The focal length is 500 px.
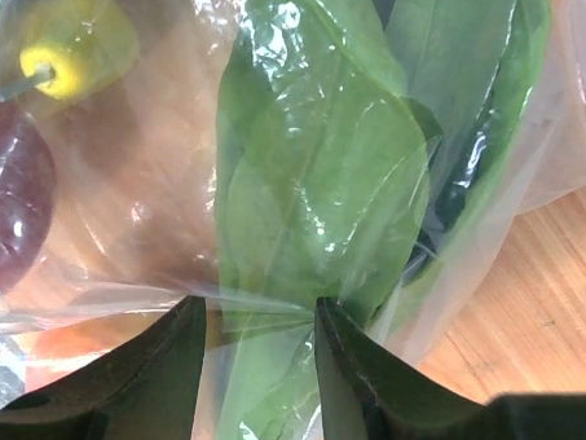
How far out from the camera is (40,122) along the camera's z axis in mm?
124

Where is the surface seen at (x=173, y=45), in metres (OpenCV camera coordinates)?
(-0.031, -0.046, 0.134)

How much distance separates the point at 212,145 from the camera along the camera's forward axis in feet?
0.459

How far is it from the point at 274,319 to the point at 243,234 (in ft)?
0.088

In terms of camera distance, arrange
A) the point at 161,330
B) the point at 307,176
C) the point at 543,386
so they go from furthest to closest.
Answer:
the point at 543,386 > the point at 307,176 > the point at 161,330

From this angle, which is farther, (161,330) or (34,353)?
(34,353)

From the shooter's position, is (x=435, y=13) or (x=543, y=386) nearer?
(x=435, y=13)

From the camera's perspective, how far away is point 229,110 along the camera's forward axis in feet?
0.445

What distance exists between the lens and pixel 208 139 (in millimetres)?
140

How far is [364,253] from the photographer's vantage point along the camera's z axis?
0.137 metres

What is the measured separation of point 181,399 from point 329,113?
7.8 centimetres

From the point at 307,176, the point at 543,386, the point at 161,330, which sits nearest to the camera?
the point at 161,330

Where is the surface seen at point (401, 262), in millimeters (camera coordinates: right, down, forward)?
(30, 12, 141)

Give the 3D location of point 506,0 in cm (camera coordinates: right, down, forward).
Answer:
(5.8, -5.9, 13.9)

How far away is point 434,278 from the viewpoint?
162 millimetres

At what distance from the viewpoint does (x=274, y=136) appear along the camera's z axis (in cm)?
13.4

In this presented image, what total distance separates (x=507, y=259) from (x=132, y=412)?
151mm

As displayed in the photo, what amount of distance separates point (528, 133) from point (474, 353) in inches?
3.66

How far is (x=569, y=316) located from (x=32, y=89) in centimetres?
19.1

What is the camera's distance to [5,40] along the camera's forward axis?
0.113m

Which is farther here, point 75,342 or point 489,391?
point 489,391

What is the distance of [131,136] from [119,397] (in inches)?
3.32

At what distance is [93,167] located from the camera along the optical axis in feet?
0.451
